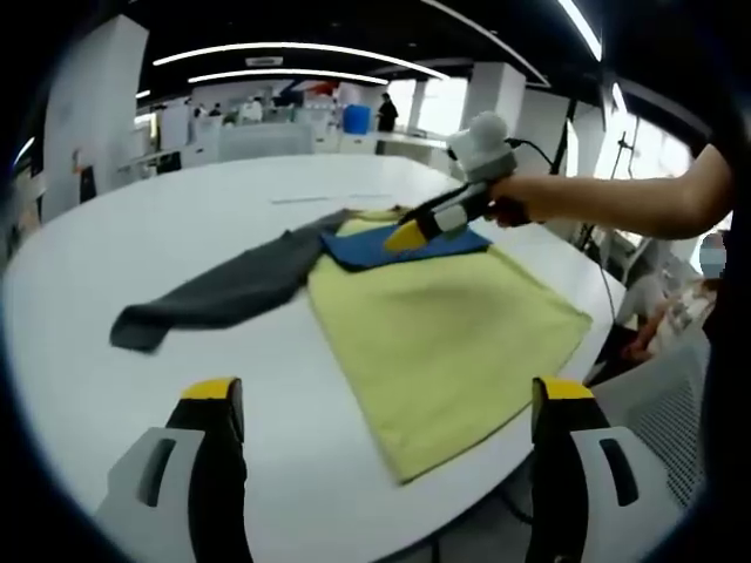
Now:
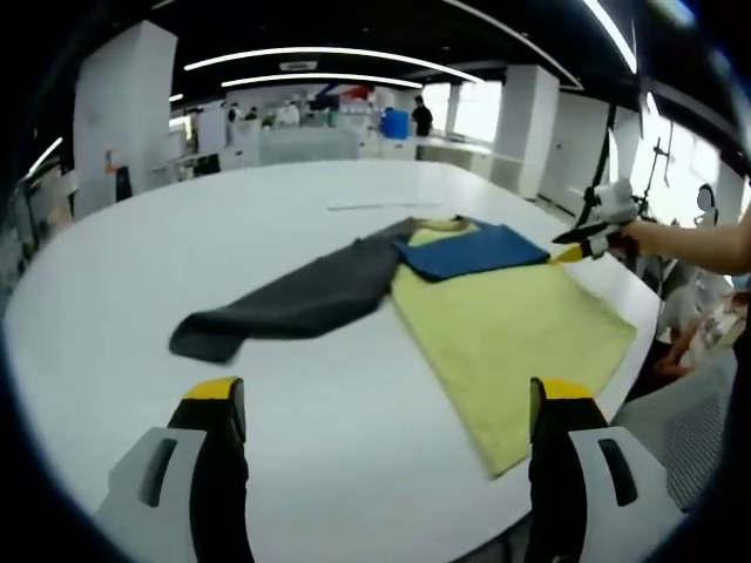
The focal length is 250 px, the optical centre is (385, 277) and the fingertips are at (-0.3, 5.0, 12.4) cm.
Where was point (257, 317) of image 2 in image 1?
[183, 308]
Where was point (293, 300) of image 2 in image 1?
[216, 292]
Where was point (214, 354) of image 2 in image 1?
[143, 344]
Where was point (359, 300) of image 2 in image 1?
[273, 291]
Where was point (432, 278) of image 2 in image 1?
[353, 268]
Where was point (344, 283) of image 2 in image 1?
[264, 274]
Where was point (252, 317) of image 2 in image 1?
[179, 308]
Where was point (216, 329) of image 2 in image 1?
[147, 320]
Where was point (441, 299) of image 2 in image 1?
[360, 289]
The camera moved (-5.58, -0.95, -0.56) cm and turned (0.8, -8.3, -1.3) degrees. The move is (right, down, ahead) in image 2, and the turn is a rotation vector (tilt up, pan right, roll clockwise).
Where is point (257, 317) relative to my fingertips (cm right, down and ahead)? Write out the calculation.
Same point in image 1: (183, 308)
Lens distortion: too large to triangulate
Estimated depth ≈ 23.7 cm
Right of the camera ≈ -13.6 cm
Down from the camera ≈ 4.2 cm
Offset = (right, down, depth) − fingertips = (-13.6, 4.2, 23.7) − (-0.3, 5.0, 12.4) = (-13.3, -0.8, 11.3) cm
Between the fingers? no
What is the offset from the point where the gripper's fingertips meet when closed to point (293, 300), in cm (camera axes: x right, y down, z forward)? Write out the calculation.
Same point in image 1: (216, 292)
Lens distortion: too large to triangulate
Estimated depth ≈ 27.3 cm
Right of the camera ≈ -10.6 cm
Down from the camera ≈ 2.7 cm
Offset = (right, down, depth) − fingertips = (-10.6, 2.7, 27.3) − (-0.3, 5.0, 12.4) = (-10.3, -2.3, 14.9) cm
Between the fingers? no
